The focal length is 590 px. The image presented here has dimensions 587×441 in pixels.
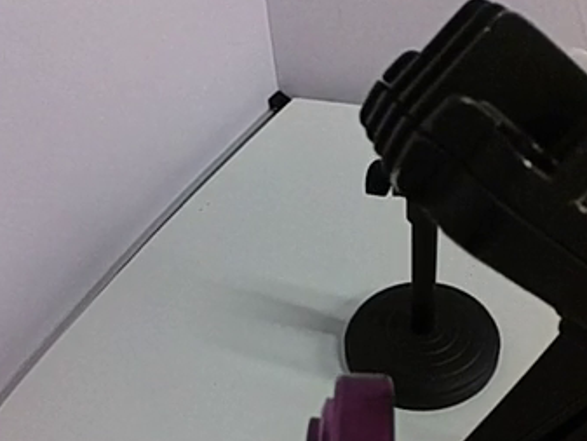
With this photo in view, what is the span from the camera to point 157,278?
1.721 ft

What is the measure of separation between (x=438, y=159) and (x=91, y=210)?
523 mm

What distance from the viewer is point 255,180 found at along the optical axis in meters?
0.630

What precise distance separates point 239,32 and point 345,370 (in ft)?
1.519

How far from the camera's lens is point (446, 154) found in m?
0.060

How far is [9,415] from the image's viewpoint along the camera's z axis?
0.418m

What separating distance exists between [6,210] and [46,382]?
5.63 inches

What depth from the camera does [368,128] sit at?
0.255ft

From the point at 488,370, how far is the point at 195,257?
0.281m

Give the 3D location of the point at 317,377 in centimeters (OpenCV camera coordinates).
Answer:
(1.7, 11.0, 40.9)

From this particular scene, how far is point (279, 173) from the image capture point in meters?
0.635

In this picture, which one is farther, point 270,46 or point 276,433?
point 270,46

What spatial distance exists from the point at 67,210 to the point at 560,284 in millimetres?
508

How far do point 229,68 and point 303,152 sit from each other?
0.149 metres

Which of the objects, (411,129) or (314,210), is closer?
(411,129)

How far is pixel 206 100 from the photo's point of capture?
0.680 metres

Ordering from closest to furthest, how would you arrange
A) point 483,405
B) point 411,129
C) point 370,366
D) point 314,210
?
point 411,129 < point 483,405 < point 370,366 < point 314,210

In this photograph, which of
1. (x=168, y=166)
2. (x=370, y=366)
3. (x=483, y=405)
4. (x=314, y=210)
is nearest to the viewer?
(x=483, y=405)

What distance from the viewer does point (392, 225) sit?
53.7 centimetres

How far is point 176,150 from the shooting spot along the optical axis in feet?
2.119

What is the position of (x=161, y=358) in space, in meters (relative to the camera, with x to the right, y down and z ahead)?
(-0.104, 0.105, 0.446)

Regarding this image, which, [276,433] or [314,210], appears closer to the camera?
[276,433]

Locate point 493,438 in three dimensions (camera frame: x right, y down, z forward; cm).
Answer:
(4.3, 4.6, 11.6)
